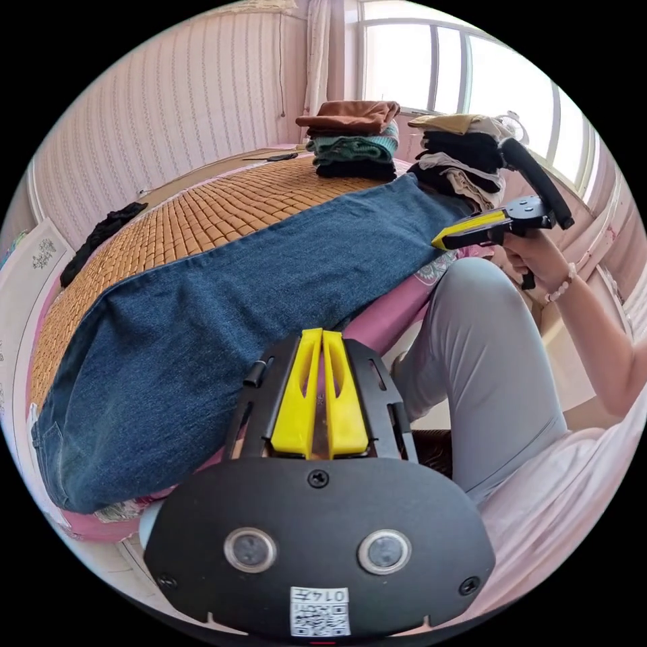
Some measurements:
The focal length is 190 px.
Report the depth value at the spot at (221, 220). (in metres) about 0.387 metres
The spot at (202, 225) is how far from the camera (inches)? about 15.2 inches
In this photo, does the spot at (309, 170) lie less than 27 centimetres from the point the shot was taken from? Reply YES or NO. NO
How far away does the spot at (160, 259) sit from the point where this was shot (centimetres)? about 30.9 centimetres
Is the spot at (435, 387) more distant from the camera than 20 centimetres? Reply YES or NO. YES
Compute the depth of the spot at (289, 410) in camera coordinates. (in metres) about 0.073 metres
